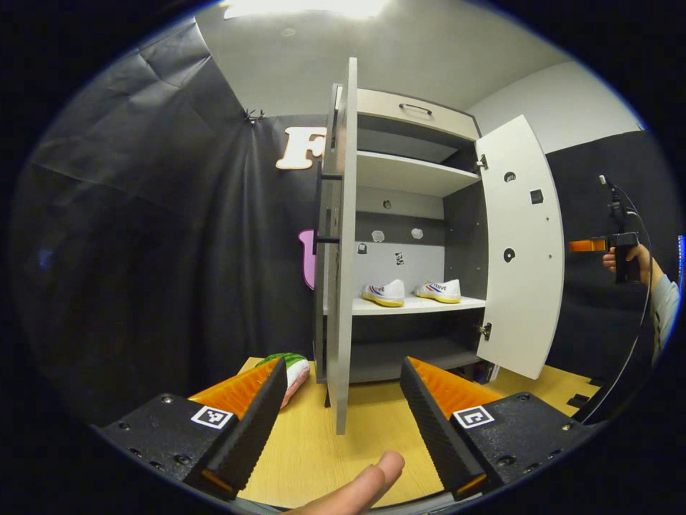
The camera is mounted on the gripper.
**Question:** From the camera's point of view, is the surface at 417,410 or the shoe cabinet at 416,114 farther away?
**Answer:** The shoe cabinet at 416,114.

**Question:** What's nearer the camera in this picture, the surface at 410,176 or the surface at 511,332?
**Answer:** The surface at 511,332.

**Question:** I'm wondering how far the surface at 297,157 is from the shoe cabinet at 416,114. Report lengths in inches.
**Answer:** 25.1 inches.

**Question:** What is the depth value of the surface at 297,157? Report lengths in inches.
**Answer:** 40.3 inches.

**Question:** Camera distance of the surface at 309,315? Report lengths in inches.
**Answer:** 40.2 inches.

**Question:** Camera-to-surface at 249,132 range? Report lengths in inches.
**Answer:** 40.5 inches.

**Question:** What distance separates the surface at 423,275 from the camera? Report lengths in inches.
**Answer:** 35.3 inches.

